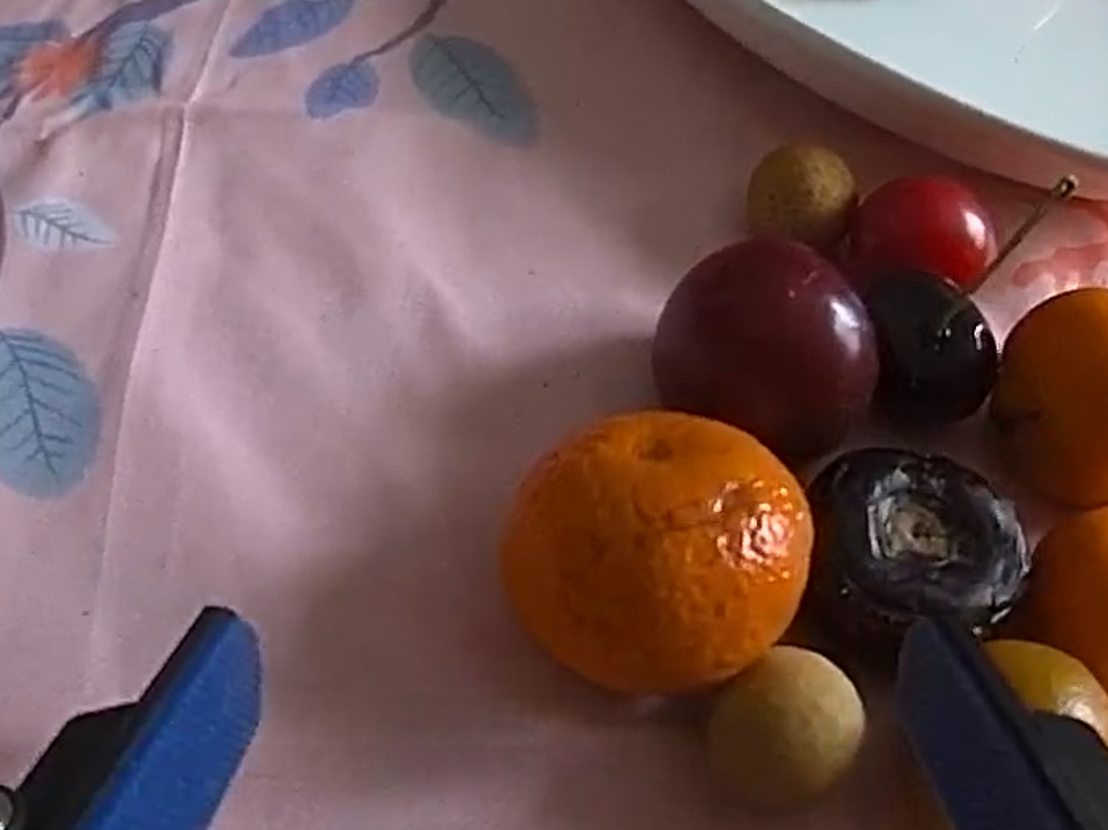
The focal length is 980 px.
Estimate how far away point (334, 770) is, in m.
0.13
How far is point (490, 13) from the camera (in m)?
0.25
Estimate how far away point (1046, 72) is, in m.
0.26
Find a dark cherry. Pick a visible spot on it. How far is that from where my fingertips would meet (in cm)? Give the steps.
Where the fingertips would meet: at (573, 610), depth ≈ 13.1 cm
Dark cherry: at (933, 341), depth ≈ 17.1 cm
Forward = object depth − fingertip depth = 17.1 − 13.1 = 4.0 cm
Right of the fingertips ≈ 6.6 cm
Down from the fingertips ≈ -3.7 cm
Distance = √(forward² + right² + down²) = √(4.0² + 6.6² + (-3.7)²) = 8.6 cm
